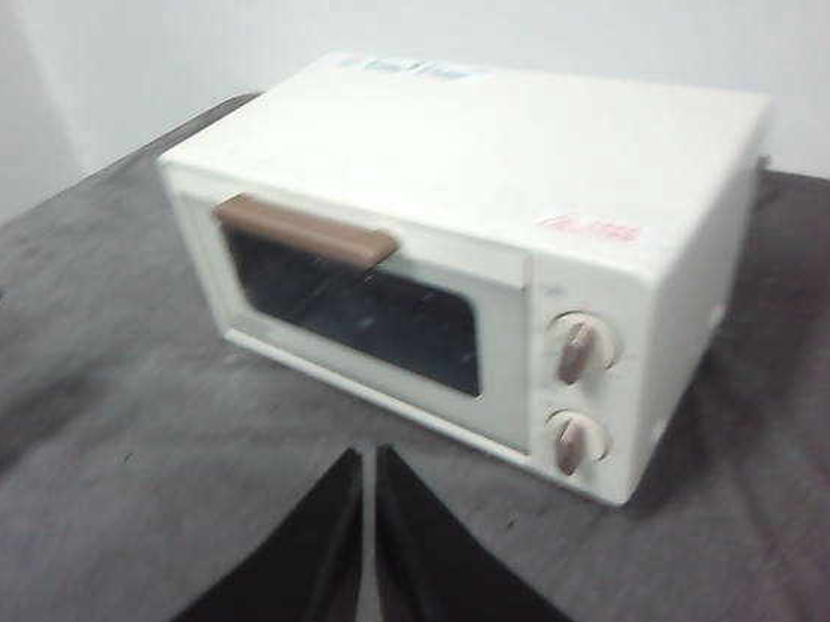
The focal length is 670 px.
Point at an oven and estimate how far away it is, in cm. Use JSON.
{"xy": [474, 236], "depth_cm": 36.3}
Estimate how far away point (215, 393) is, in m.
0.592
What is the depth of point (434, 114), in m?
0.484
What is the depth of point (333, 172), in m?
0.439
